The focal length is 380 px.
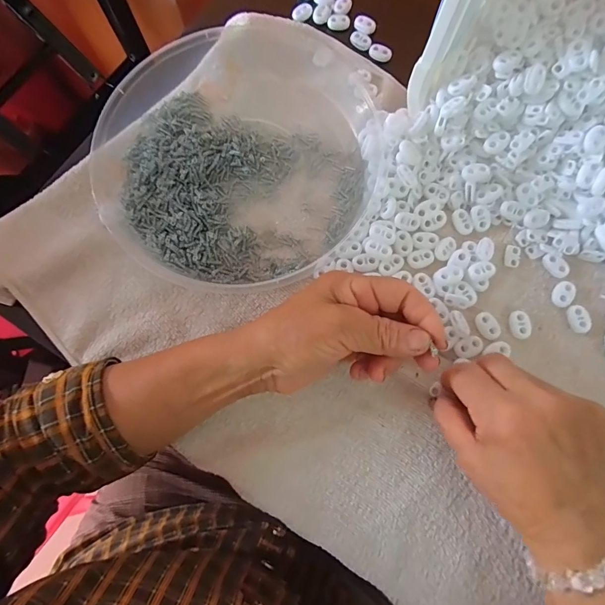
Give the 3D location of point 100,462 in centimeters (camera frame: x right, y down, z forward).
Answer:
(-12.9, 10.2, 24.1)

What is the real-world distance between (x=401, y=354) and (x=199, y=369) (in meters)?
0.13

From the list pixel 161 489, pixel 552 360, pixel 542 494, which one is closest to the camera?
pixel 542 494

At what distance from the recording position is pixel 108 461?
0.24m

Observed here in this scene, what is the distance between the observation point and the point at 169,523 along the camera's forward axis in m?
0.39

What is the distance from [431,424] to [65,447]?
0.25 m

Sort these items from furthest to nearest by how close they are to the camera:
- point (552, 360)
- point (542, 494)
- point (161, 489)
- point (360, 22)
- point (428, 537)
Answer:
1. point (161, 489)
2. point (360, 22)
3. point (552, 360)
4. point (428, 537)
5. point (542, 494)

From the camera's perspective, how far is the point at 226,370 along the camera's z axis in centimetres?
23.6

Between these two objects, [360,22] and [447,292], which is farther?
[360,22]

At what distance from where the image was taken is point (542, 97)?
0.29 metres

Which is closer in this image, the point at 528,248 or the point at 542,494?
the point at 542,494

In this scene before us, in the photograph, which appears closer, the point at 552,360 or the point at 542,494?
the point at 542,494

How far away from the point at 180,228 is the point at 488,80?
0.903 feet

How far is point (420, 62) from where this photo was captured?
0.978ft

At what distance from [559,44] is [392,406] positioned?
0.30 metres

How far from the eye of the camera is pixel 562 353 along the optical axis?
0.30 metres

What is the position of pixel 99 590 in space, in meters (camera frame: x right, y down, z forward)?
(-0.121, 0.171, 0.224)

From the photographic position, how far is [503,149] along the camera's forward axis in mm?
310

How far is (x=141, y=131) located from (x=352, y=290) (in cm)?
25.3

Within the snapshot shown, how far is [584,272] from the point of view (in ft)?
1.02

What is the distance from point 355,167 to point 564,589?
312mm

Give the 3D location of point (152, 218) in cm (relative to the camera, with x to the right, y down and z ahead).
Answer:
(-12.3, -6.9, 31.0)

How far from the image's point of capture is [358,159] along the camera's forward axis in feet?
1.09
